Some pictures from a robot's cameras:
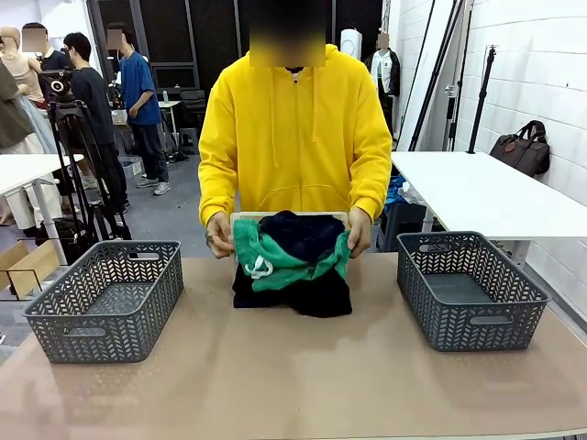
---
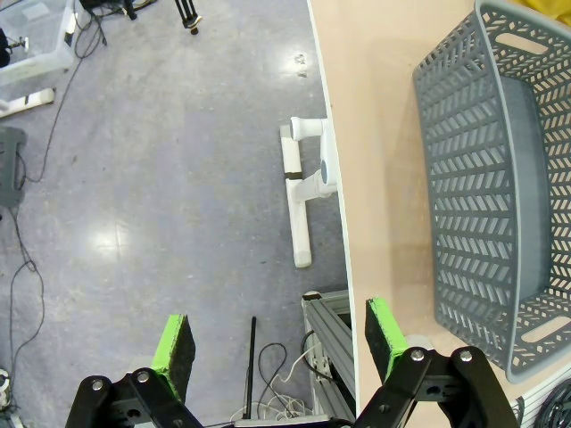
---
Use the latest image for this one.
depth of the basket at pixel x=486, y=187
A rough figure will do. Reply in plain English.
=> Looking through the camera, the basket at pixel x=486, y=187 is about 20 cm away.
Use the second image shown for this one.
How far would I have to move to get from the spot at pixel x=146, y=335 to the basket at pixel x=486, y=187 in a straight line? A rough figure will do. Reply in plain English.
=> The distance from the spot at pixel x=146, y=335 to the basket at pixel x=486, y=187 is 125 cm.
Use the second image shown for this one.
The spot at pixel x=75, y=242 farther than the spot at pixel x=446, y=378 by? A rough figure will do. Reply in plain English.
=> Relative to the spot at pixel x=446, y=378, the spot at pixel x=75, y=242 is further back by 100 cm.
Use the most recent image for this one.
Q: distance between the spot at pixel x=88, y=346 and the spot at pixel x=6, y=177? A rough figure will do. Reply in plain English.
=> Going straight from the spot at pixel x=88, y=346 to the spot at pixel x=6, y=177 covers 78 cm.
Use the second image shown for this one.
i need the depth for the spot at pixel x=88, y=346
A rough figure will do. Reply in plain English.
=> The distance from the camera to the spot at pixel x=88, y=346 is 110 cm.
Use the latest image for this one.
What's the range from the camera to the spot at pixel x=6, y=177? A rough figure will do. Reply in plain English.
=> The distance between the lens and the spot at pixel x=6, y=177 is 94 cm.
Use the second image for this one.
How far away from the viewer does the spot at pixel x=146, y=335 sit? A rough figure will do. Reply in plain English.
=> Seen from the camera, the spot at pixel x=146, y=335 lies at a depth of 112 cm.
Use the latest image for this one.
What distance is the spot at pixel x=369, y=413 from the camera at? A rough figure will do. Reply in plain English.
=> The camera is separated from the spot at pixel x=369, y=413 by 7 cm.
